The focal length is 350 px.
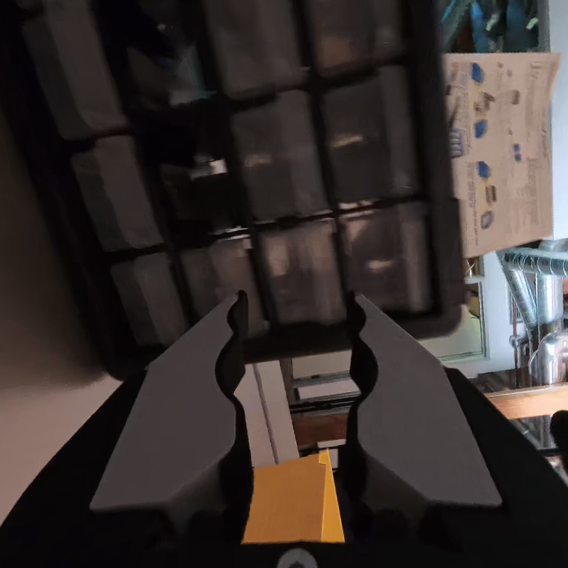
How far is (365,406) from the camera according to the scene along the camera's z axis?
0.078 meters

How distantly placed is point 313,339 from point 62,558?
0.150 m

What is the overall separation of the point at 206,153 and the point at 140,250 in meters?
0.063

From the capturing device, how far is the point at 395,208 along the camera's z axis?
180 mm

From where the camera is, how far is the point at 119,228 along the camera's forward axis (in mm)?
195

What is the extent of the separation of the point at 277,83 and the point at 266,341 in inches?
5.06

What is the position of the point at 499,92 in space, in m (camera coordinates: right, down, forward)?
(0.327, -0.282, 0.557)

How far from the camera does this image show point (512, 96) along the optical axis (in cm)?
56.8

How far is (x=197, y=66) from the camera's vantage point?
0.618ft

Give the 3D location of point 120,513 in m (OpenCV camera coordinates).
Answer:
(-0.028, 0.040, 0.059)

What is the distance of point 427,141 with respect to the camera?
0.169 metres

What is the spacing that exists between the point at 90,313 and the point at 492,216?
579 mm

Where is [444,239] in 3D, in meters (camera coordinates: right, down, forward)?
(0.078, -0.020, 0.172)

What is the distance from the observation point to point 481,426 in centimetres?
7.1

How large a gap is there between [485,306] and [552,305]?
794mm

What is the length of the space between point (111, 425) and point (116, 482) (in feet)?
0.051

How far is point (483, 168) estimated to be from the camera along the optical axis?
553 millimetres

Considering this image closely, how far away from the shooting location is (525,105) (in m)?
0.581
